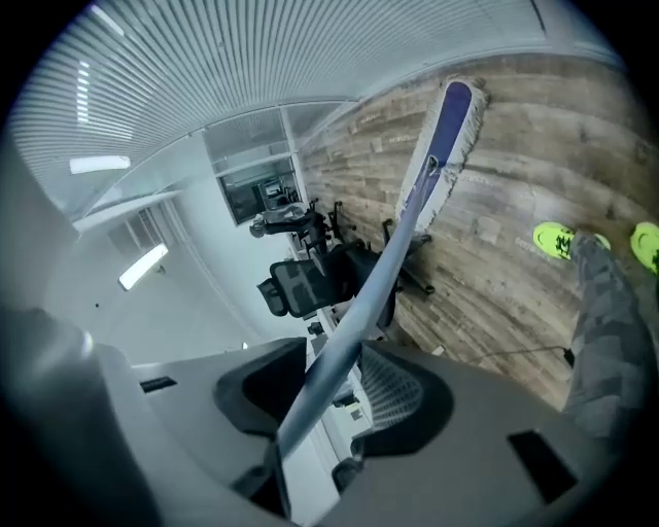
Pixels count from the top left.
<question>Between the spot at (x=339, y=121) and the spot at (x=269, y=189), which is at greater depth?</question>
<answer>The spot at (x=269, y=189)</answer>
<question>what's the real distance the spot at (x=224, y=336) to the spot at (x=203, y=220)
In cm, please. Roughly is fine.</question>
<answer>304 centimetres</answer>
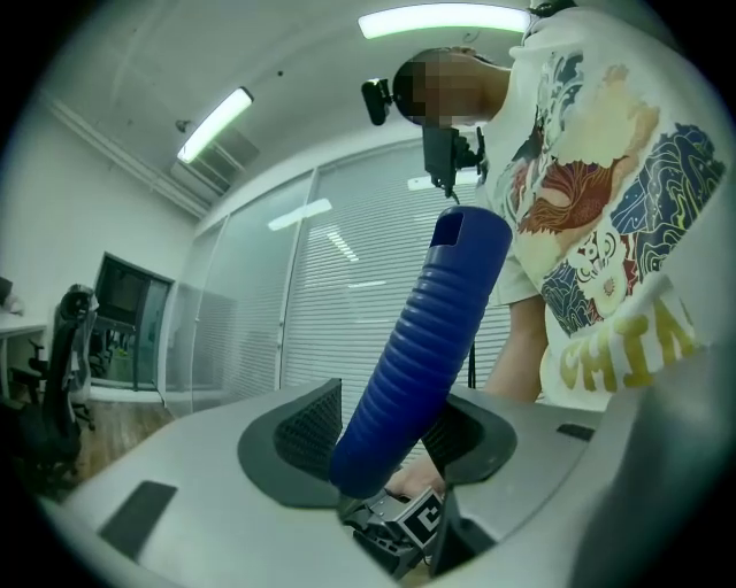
<question>Between the spot at (x=258, y=256) and the blue ribbed handle at (x=431, y=345), which is at greater depth?</question>
<answer>The spot at (x=258, y=256)</answer>
<question>what's the real distance the spot at (x=265, y=208) to the blue ribbed handle at (x=431, y=345)
In cm, please. Roughly is fine.</question>
<answer>153 centimetres</answer>
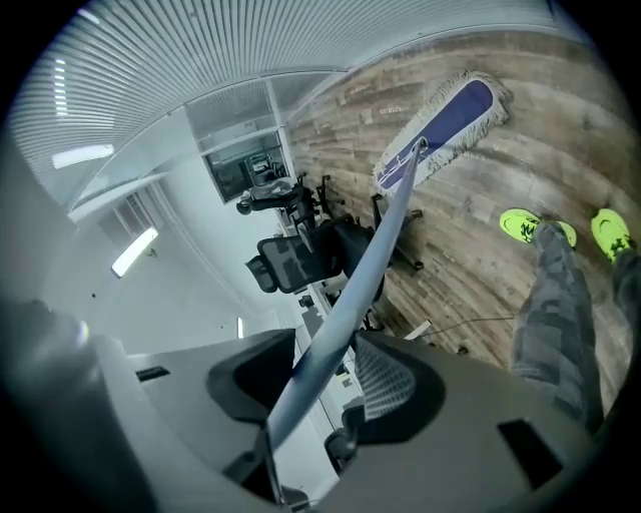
<question>Between the spot at (x=253, y=325) and the spot at (x=257, y=125), which is at greater depth?</question>
<answer>The spot at (x=253, y=325)</answer>
<question>what's the real distance the spot at (x=238, y=268) to the spot at (x=355, y=142)
In cm, please. Roughly is fine.</question>
<answer>422 centimetres</answer>
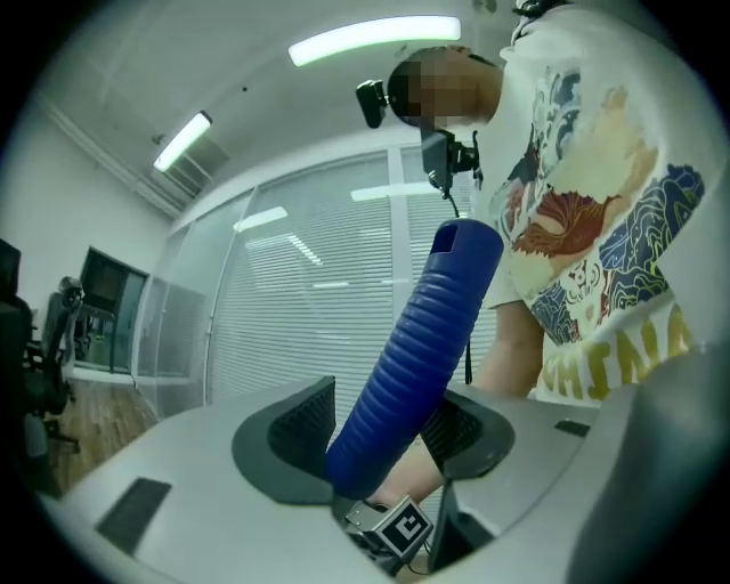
<question>Between the spot at (x=292, y=275) and the spot at (x=381, y=316), which is at greater depth?</question>
<answer>The spot at (x=292, y=275)</answer>
<question>what's the real distance the spot at (x=225, y=229) to the spot at (x=273, y=188)
In cm, please. Roughly is fine.</question>
<answer>58 centimetres</answer>
